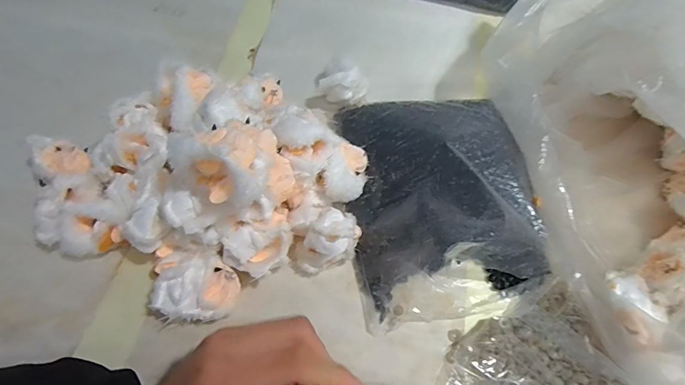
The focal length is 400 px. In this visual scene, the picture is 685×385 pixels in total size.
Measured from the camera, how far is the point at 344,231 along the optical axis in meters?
0.327

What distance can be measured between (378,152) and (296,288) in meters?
0.152

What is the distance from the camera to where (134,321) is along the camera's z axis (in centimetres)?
33.0

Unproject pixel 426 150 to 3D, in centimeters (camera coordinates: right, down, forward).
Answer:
(8.0, -4.0, 37.9)

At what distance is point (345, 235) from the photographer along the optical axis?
325mm

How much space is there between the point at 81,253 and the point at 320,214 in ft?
0.683

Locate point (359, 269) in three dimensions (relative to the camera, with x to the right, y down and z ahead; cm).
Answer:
(1.5, 7.0, 36.1)

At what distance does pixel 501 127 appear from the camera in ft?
1.333

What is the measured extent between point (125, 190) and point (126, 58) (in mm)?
247

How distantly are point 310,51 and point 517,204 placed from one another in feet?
1.020

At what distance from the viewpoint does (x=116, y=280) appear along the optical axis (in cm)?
34.9

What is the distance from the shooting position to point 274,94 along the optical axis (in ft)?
1.448

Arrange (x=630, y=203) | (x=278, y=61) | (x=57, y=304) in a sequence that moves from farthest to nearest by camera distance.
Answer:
(x=278, y=61), (x=630, y=203), (x=57, y=304)

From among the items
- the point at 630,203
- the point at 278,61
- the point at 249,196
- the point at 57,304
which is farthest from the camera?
the point at 278,61

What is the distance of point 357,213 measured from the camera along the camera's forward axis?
0.370 meters

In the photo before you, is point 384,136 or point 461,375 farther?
point 384,136

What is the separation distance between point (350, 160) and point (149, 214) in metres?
0.178

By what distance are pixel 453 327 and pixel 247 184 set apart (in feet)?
0.691

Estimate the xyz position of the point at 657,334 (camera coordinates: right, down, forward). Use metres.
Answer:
(0.233, 0.105, 0.293)

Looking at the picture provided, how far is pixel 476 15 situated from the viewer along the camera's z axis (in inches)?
21.10

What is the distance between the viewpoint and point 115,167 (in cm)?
36.4

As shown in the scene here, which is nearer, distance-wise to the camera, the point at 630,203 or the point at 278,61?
the point at 630,203

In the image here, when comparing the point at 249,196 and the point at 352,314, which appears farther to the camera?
the point at 352,314
